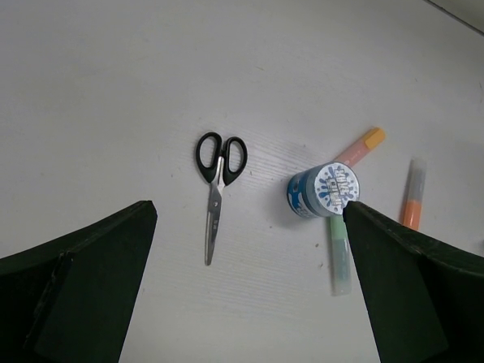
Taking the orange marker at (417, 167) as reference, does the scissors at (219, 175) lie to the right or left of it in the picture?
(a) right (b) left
b

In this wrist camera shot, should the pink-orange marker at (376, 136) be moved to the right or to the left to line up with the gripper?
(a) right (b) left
b

